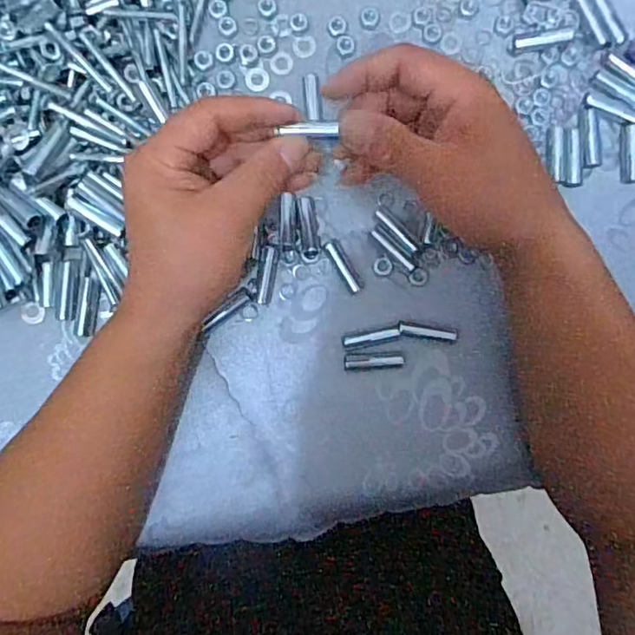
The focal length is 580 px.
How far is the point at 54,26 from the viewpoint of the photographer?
1.186 ft

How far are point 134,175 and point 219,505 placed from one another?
0.221m

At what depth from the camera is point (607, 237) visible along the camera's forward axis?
0.406 meters

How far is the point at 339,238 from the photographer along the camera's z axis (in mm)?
395

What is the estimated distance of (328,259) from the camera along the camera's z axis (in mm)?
392

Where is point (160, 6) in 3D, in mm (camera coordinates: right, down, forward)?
(-108, -214, 398)

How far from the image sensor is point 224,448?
1.269 feet

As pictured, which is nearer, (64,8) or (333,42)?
(64,8)

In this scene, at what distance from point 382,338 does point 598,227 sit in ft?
0.572

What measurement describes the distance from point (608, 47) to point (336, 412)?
1.039 ft

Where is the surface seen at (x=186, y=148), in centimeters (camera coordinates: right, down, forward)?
(-6.5, -8.4, 28.9)

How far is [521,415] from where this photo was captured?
0.378 meters

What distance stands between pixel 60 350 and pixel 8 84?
0.569 ft

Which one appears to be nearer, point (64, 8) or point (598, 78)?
point (64, 8)

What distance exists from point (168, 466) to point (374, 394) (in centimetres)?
14.6

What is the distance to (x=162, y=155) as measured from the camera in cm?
28.6

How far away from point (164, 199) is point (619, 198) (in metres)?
0.314

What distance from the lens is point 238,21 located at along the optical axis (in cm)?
40.1

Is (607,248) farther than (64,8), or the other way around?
(607,248)

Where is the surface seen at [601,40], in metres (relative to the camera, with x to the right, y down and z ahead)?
(0.198, -0.193, 0.402)

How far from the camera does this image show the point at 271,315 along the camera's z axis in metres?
0.391
